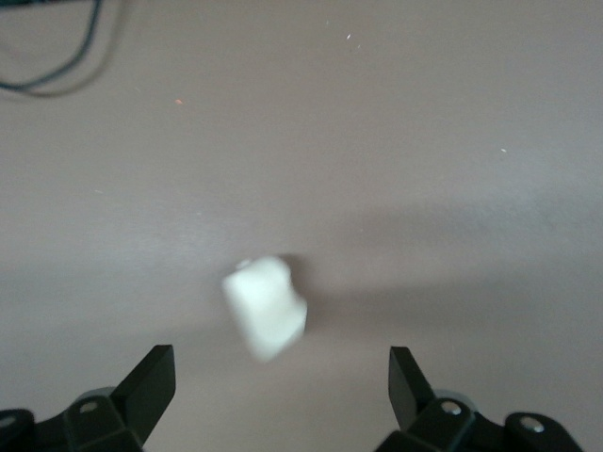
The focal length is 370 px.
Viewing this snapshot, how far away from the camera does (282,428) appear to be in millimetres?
304

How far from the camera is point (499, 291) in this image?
30.0 cm

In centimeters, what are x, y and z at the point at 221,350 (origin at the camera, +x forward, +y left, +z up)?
(30.7, 7.0, -10.2)

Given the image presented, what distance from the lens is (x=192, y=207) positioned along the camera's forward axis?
1.018ft

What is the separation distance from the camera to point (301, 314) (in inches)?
12.02

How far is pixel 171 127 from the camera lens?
0.312m

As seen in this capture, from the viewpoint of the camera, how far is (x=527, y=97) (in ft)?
0.990

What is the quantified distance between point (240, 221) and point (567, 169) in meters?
0.275

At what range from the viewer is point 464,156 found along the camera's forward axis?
30.3cm

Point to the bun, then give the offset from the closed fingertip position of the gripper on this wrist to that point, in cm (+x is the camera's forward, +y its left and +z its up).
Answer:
[265, 306], offset (14.1, 2.2, -0.2)

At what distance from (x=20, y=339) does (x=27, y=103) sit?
0.677 ft

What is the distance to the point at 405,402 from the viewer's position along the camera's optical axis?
0.126 meters

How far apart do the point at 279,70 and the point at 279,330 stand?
0.721 ft

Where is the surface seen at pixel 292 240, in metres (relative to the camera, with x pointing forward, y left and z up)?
(0.307, 0.010, -0.009)

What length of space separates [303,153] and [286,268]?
0.098m
